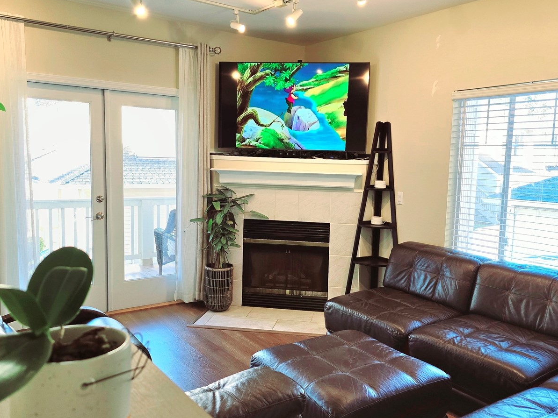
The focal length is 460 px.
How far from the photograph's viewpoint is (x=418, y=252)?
367 cm

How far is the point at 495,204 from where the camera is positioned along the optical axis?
11.6 feet

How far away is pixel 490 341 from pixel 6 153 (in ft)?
12.2

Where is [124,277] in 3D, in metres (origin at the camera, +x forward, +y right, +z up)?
(4.47, -1.48, -0.66)

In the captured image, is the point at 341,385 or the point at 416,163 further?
the point at 416,163

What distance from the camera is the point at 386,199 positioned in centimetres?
436

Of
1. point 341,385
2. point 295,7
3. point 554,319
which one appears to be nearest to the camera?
point 341,385

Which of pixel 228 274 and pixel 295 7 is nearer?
pixel 295 7

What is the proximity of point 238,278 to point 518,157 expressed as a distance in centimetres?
282

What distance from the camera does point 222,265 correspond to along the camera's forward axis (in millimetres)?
4605

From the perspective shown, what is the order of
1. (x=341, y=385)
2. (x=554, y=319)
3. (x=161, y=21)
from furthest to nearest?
(x=161, y=21) > (x=554, y=319) > (x=341, y=385)

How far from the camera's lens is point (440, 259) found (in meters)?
3.48

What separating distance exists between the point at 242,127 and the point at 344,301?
7.11 feet

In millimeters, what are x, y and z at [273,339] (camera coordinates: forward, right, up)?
(3849, -44, -1097)

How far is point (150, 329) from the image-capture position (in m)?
4.00

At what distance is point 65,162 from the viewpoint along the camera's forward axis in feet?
13.3

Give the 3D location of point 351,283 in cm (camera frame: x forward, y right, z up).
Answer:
(434, 69, -71)

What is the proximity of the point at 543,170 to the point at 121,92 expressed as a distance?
3.60 metres

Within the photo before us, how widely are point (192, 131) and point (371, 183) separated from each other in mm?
1823

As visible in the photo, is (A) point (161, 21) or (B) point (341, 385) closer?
(B) point (341, 385)

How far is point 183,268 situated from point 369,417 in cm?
297

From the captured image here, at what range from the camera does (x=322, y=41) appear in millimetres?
5002

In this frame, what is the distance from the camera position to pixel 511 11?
10.8 ft
